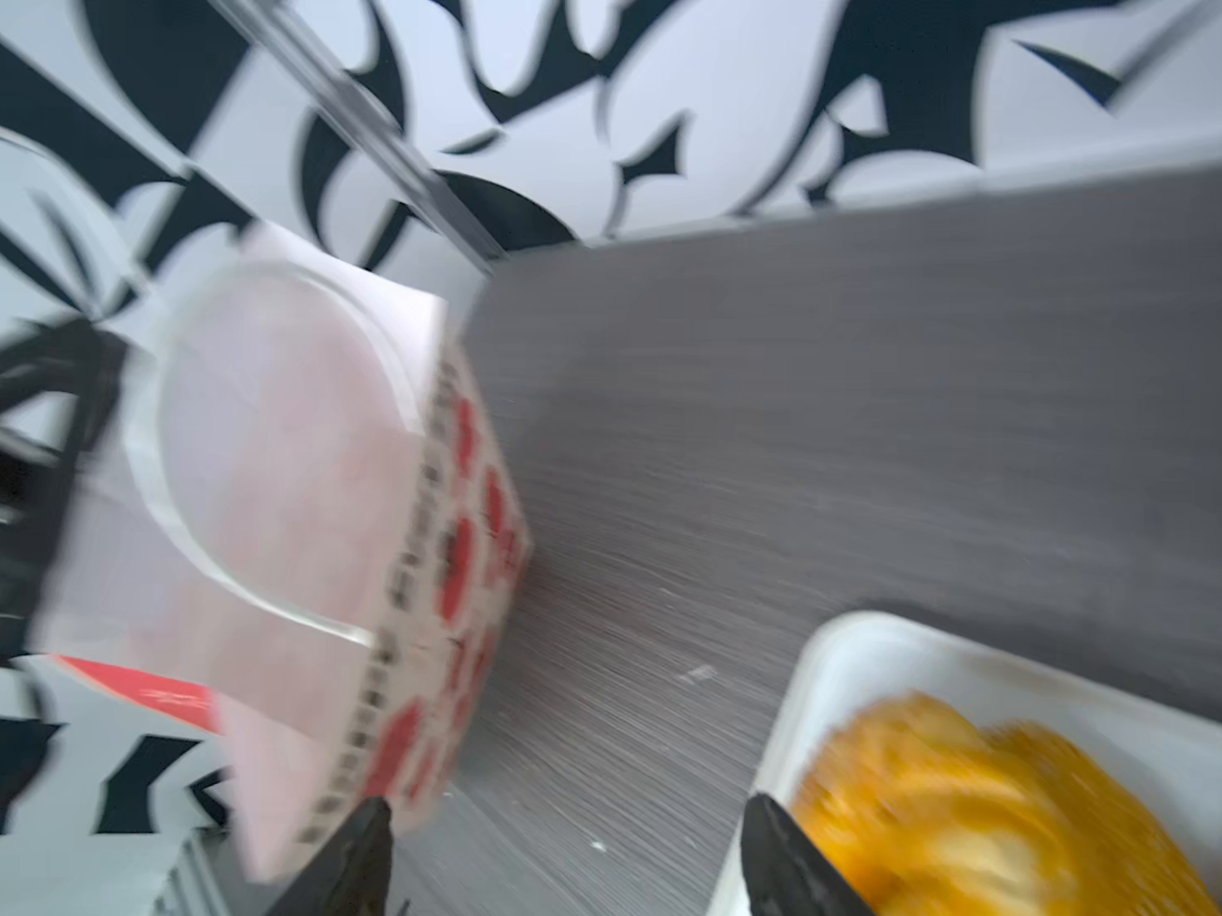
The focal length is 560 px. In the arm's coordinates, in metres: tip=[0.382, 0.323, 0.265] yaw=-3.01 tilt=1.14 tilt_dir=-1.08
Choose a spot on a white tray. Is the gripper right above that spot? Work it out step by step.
White tray: pixel (1205, 773)
Where the gripper would land: (842, 847)
Gap right in the image: about 0.121 m
Gap up in the image: about 0.022 m
Image right, in the arm's axes = (cos(yaw), sin(yaw)) = (cos(-3.01), sin(-3.01)) = (-0.991, -0.131)
Image up, in the arm's axes = (-sin(yaw), cos(yaw)) = (0.131, -0.991)
Move = gap right * image right + gap up * image up = 0.121 * (-0.991, -0.131) + 0.022 * (0.131, -0.991) = (-0.117, -0.038) m
New position = tip + move = (0.382, 0.323) + (-0.117, -0.038) = (0.265, 0.285) m
Length of the move = sqrt((-0.117)^2 + (-0.038)^2) = 0.123 m
Lined up (within 0.02 m)? 0.123 >= 0.02, so no
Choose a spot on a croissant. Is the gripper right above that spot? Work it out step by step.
Croissant: pixel (1033, 887)
Where the gripper would land: (842, 847)
Gap right in the image: about 0.058 m
Gap up in the image: about -0.011 m
Image right, in the arm's axes = (cos(yaw), sin(yaw)) = (cos(-3.01), sin(-3.01)) = (-0.991, -0.131)
Image up, in the arm's axes = (-sin(yaw), cos(yaw)) = (0.131, -0.991)
Move = gap right * image right + gap up * image up = 0.058 * (-0.991, -0.131) + (-0.011) * (0.131, -0.991) = (-0.059, 0.003) m
New position = tip + move = (0.382, 0.323) + (-0.059, 0.003) = (0.323, 0.326) m
Length of the move = sqrt((-0.059)^2 + 0.003^2) = 0.059 m
Lined up (within 0.02 m)? 0.059 >= 0.02, so no
